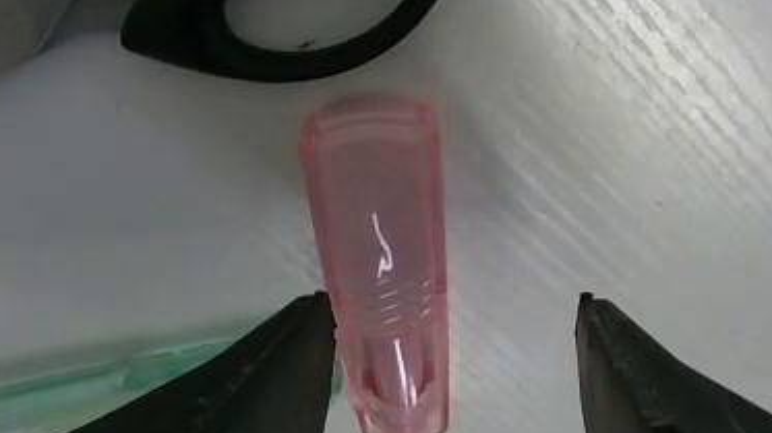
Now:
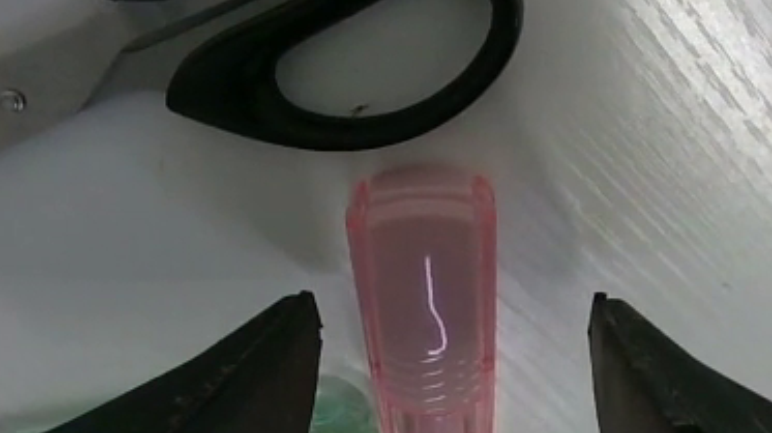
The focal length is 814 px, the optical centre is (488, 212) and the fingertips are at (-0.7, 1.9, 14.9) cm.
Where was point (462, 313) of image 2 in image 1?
[413, 236]
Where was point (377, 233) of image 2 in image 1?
[329, 159]
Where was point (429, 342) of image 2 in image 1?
[383, 265]
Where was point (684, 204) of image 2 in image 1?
[613, 125]
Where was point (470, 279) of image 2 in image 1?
[419, 203]
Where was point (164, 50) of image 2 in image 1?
out of view
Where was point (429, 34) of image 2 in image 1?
out of view
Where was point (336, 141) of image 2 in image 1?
[287, 73]
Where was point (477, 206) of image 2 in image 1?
[421, 131]
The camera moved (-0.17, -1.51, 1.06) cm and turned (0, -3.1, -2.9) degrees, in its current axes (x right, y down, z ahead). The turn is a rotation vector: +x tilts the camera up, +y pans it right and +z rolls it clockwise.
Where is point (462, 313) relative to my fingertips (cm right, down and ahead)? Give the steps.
Same point in image 1: (413, 236)
Lens distortion: small
Without the rotation = (413, 236) rotated by (0, 3.1, 2.9) degrees = (456, 233)
Parallax in y = 233 - 313 = -80 px
Pixels from centre = 233 - 212 = 21 px
Depth = (focal length * move down - pixels from centre * move ahead) / parallax = (814 * (-1.51) - 21 * 1.06) / (-80) = (-1229.14 - 22.26) / (-80) = -1251.4 / (-80) = 15.6 cm
Right of the camera = (x - centre x) * depth / focal length = (462 - 488) * 15.6 / 814 = -0.5 cm
Down from the camera = (y - centre y) * depth / focal length = (313 - 212) * 15.6 / 814 = 1.9 cm
From the fingertips = (right, down, depth) - fingertips = (-0.5, 1.9, 15.6) - (-0.7, 1.9, 14.9) = (0.2, 0.0, 0.7) cm
Is that point where the fingertips would close? yes
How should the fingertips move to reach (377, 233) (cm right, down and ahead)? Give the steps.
Same point in image 1: (329, 159)
Lens distortion: small
Without the rotation = (329, 159) rotated by (0, 3.1, 2.9) degrees = (377, 153)
Parallax in y = 153 - 233 = -80 px
Pixels from centre = 153 - 212 = -59 px
Depth = (focal length * move down - pixels from centre * move ahead) / parallax = (814 * (-1.51) - (-59) * 1.06) / (-80) = (-1229.14 - (-62.54)) / (-80) = -1166.6 / (-80) = 14.6 cm
Right of the camera = (x - centre x) * depth / focal length = (377 - 488) * 14.6 / 814 = -2.0 cm
Down from the camera = (y - centre y) * depth / focal length = (233 - 212) * 14.6 / 814 = 0.4 cm
From the fingertips = (right, down, depth) - fingertips = (-2.0, 0.4, 14.6) - (-0.7, 1.9, 14.9) = (-1.3, -1.5, -0.3) cm
Is that point where the fingertips would close? maybe
